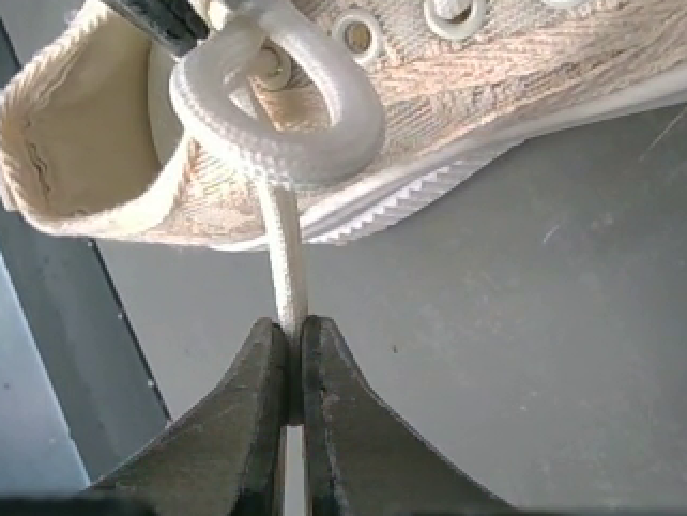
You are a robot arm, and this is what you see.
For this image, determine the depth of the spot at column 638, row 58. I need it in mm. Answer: 110mm.
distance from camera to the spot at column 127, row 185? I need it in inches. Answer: 8.0in.
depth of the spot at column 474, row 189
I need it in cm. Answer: 20.3cm.
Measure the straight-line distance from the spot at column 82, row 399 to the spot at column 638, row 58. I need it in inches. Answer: 15.7in.
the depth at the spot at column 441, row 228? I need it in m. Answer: 0.215m.
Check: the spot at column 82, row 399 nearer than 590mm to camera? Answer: Yes.
